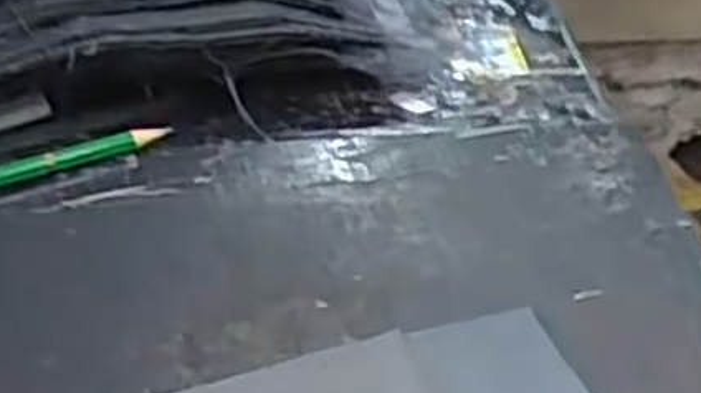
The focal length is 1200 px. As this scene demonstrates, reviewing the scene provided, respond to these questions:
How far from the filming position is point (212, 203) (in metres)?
0.429

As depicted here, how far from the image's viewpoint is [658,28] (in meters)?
1.831

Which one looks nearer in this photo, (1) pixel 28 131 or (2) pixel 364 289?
(2) pixel 364 289

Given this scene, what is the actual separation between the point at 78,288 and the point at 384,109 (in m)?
0.169

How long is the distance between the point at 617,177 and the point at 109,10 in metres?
0.206

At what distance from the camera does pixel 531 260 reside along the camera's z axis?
40.6 centimetres

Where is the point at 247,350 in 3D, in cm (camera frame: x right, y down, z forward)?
(-3.2, 4.8, 36.9)

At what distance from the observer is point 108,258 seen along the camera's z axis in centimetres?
40.6

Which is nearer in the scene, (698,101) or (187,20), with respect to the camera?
(187,20)

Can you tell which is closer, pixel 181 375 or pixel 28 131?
pixel 181 375

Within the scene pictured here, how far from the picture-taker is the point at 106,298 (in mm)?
391

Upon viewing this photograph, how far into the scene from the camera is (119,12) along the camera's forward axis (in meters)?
0.472

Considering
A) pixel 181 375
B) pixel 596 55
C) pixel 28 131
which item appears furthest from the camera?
pixel 596 55

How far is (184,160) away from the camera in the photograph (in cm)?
44.8

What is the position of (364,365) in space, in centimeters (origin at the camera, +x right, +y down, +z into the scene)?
(0.4, 5.1, 36.0)

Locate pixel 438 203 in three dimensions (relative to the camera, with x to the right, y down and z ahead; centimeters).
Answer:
(3.2, 0.3, 42.8)

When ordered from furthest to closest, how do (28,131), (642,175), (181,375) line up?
1. (28,131)
2. (642,175)
3. (181,375)

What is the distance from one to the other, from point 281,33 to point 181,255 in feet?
0.388

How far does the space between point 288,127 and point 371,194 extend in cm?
8.1

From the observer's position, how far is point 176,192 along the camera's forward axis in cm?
43.3

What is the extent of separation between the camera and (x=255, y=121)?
0.499 meters

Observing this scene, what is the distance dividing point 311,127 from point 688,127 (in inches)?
60.96

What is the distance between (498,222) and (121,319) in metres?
0.136
